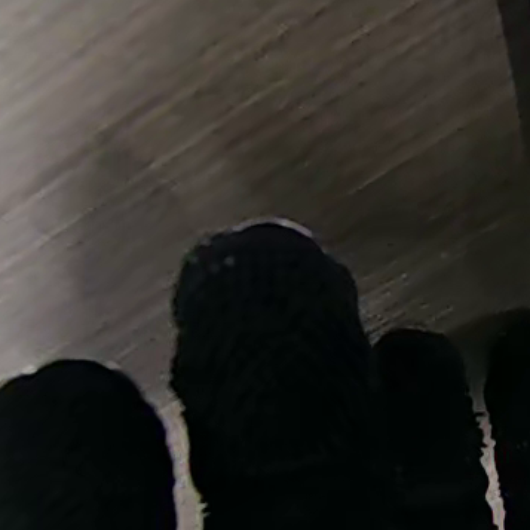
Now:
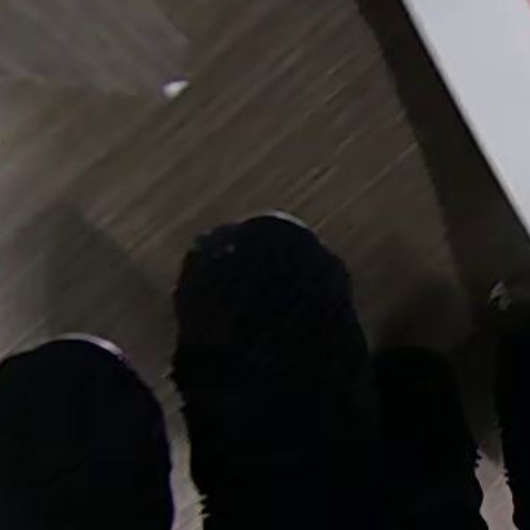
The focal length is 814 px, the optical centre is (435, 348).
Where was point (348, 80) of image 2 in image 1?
moved
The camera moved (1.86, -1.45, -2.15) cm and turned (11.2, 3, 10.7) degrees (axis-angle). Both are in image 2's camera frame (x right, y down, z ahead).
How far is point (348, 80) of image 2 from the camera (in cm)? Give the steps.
Same point in image 1: it moved, so can't triangulate
Depth ≈ 10.9 cm
